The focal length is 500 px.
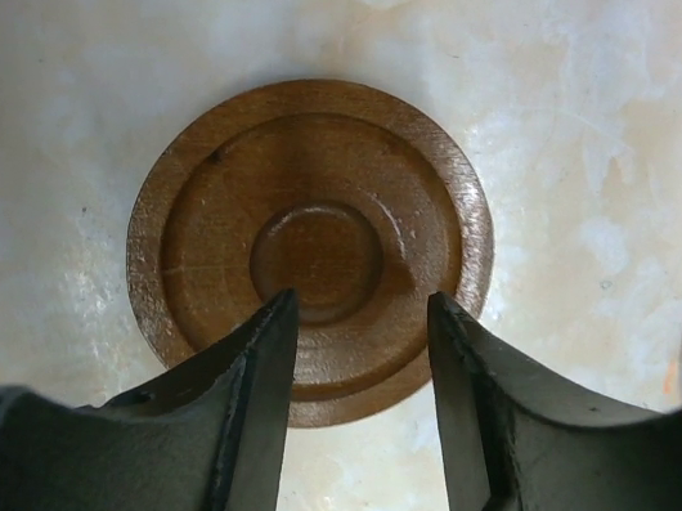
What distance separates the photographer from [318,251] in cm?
15.6

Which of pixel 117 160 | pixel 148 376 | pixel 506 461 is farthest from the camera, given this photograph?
pixel 148 376

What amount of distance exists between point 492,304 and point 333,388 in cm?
6.2

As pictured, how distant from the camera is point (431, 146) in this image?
0.151 m

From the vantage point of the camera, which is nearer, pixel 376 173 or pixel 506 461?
pixel 506 461

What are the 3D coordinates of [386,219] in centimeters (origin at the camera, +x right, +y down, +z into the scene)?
(1.4, -1.1, 15.6)

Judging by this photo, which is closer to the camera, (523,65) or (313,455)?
(523,65)

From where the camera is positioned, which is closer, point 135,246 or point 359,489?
point 135,246

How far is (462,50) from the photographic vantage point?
0.488ft

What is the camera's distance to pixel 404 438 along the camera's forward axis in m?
0.187

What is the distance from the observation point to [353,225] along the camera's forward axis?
0.155 meters

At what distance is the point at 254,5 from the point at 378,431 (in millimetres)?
146

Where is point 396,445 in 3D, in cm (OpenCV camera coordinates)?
(2.1, 7.1, 18.8)

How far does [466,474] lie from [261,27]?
123mm

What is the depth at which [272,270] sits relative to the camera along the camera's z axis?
0.511ft

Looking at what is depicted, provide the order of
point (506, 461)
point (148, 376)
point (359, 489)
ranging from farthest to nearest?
point (359, 489)
point (148, 376)
point (506, 461)

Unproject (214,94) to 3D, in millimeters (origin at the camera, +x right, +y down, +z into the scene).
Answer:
(-36, -46, 143)

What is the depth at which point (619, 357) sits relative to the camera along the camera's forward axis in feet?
0.626

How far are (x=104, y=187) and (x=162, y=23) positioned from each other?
0.049 meters

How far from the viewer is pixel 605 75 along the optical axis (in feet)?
0.515

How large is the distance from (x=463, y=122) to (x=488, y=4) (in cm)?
3.5

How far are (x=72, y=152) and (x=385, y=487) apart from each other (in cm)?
15.7

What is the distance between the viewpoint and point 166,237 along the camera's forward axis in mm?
149
